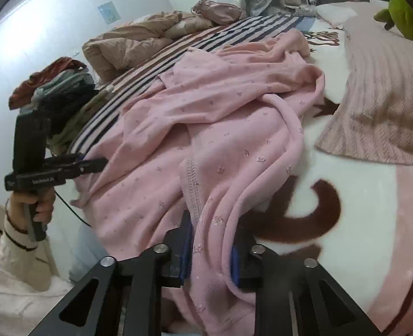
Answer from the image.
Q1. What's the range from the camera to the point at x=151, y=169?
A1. Depth: 170 millimetres.

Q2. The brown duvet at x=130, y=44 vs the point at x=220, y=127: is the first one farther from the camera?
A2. yep

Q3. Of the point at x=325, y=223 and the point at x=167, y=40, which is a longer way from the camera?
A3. the point at x=167, y=40

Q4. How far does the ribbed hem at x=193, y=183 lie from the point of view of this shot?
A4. Depth: 122 millimetres.

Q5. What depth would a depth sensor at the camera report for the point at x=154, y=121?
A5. 183 millimetres or so.

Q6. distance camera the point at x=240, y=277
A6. 63 millimetres or so.

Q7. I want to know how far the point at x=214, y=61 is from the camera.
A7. Close to 263 millimetres.

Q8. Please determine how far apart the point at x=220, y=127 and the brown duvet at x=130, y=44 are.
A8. Straight line: 855 millimetres.

